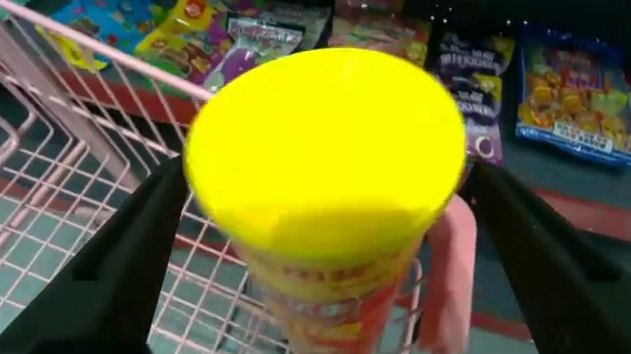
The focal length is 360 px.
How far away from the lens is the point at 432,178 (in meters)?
0.084

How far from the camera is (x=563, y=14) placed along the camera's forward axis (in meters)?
0.568

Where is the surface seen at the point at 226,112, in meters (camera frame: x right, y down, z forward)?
(-0.025, -0.018, 0.101)

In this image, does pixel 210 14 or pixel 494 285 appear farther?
pixel 494 285

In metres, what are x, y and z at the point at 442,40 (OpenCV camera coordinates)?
(0.206, -0.219, 0.587)

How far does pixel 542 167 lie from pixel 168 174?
1.651ft

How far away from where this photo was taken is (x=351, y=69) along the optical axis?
0.105m

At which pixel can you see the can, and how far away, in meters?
[326,147], 0.090 meters

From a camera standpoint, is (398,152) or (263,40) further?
(263,40)

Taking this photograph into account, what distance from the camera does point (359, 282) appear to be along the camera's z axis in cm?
9.3

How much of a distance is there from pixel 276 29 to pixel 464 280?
1.515 feet

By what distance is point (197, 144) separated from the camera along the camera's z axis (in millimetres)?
96

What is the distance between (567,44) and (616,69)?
0.254 ft

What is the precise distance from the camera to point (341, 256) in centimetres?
7.9

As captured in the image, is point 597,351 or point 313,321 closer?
point 597,351

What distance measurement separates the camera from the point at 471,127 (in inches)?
18.92

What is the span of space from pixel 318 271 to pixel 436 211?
0.100 ft

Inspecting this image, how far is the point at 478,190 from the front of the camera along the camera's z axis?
4.82 inches
